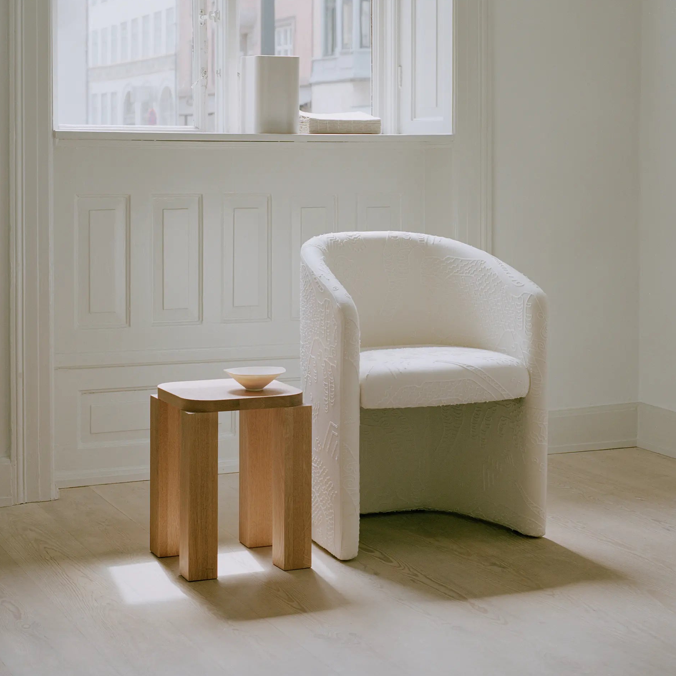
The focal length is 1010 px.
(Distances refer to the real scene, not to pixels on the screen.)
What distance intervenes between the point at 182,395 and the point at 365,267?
72 cm

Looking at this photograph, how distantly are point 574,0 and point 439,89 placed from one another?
0.57m

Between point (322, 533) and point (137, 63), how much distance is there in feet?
5.36

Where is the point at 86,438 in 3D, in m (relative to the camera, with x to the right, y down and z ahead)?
(-0.78, 0.31, 3.13)

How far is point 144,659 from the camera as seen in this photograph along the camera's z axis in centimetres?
185

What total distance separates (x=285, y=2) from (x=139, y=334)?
1.21 metres

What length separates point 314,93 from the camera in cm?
344

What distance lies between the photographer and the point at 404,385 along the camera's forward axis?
2355 millimetres

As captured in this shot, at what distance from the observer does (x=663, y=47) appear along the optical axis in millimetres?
3439

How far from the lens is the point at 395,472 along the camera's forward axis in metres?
2.81

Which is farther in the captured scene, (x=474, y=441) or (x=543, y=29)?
(x=543, y=29)

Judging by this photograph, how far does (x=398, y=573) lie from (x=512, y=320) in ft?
2.30

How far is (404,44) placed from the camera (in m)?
3.49

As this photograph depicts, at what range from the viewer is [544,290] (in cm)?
352

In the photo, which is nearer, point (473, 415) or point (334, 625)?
point (334, 625)

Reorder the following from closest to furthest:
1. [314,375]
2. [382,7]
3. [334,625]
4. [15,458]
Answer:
[334,625]
[314,375]
[15,458]
[382,7]

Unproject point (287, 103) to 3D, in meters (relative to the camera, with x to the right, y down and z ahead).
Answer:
(-0.16, -0.74, 3.21)

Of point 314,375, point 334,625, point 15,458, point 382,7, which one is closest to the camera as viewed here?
point 334,625

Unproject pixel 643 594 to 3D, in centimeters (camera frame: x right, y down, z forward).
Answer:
(66, 55, 218)

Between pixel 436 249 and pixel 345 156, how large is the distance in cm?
69

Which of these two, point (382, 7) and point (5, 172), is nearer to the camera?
point (5, 172)

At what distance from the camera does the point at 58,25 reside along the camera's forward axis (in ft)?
10.1

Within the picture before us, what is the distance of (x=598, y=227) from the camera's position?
11.6 ft
